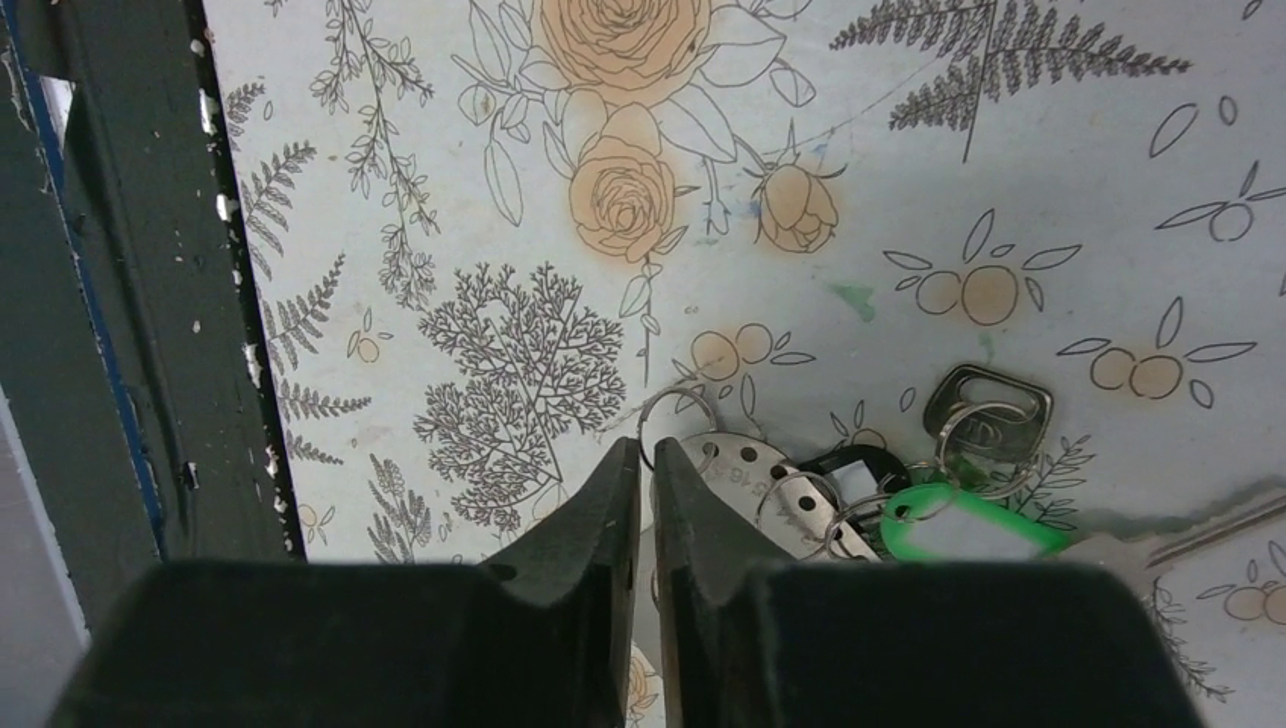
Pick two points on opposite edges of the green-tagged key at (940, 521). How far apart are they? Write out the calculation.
Physical size ≈ 3.4 cm
Opposite edges: (881, 521), (1035, 521)
Size in pixels = 1035 - 881 = 154 px
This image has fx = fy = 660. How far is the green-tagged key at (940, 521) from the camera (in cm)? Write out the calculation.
Distance = focal length × physical size / size in pixels = 660 × 3.4 / 154 = 14.6 cm
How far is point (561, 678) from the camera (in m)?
0.06
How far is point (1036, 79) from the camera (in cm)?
12.1
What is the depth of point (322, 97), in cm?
16.6
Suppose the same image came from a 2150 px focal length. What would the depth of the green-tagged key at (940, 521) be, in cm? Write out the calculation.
Distance = focal length × physical size / size in pixels = 2150 × 3.4 / 154 = 47.5 cm
